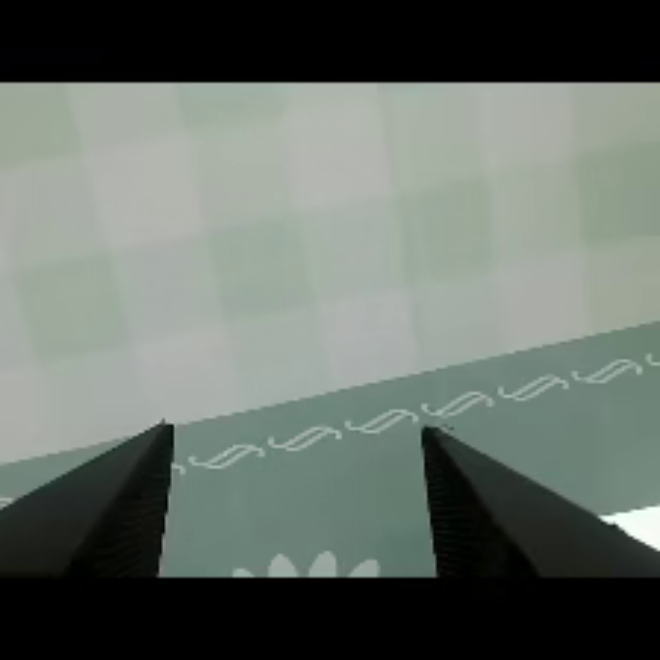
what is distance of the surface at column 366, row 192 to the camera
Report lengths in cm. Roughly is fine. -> approx. 29 centimetres
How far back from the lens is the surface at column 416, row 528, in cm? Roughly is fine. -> approx. 32 centimetres
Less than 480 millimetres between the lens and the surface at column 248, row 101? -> yes
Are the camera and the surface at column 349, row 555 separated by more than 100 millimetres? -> yes
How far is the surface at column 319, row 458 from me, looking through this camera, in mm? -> approx. 310 millimetres
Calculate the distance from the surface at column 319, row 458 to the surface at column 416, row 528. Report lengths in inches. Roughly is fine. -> approx. 2 inches
